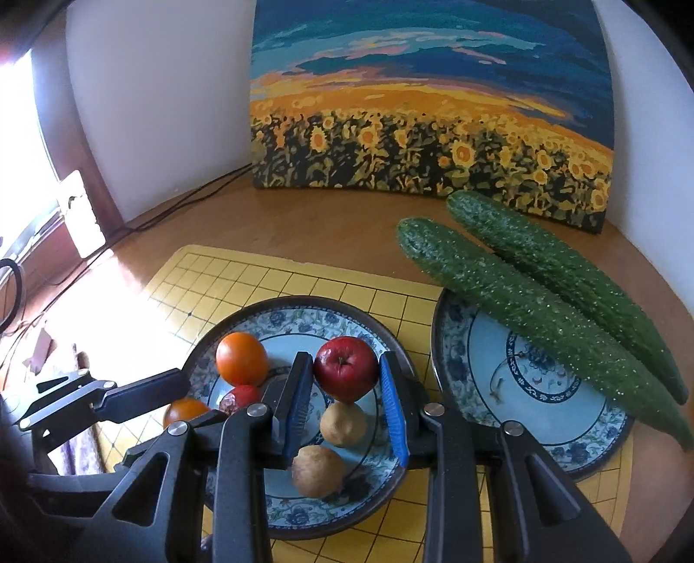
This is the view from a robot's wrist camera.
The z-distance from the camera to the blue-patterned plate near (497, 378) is 13.6 centimetres.
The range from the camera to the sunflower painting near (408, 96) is 23.5 centimetres.
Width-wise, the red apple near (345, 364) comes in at 2.8 centimetres.
